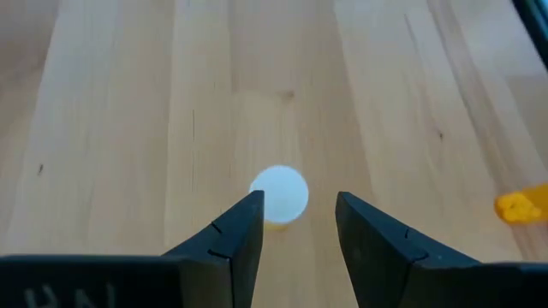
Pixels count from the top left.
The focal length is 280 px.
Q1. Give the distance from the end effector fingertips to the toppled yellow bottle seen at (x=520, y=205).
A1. 175 millimeters

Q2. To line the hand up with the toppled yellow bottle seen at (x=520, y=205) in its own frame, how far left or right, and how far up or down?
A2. right by 156 millimeters and down by 40 millimeters

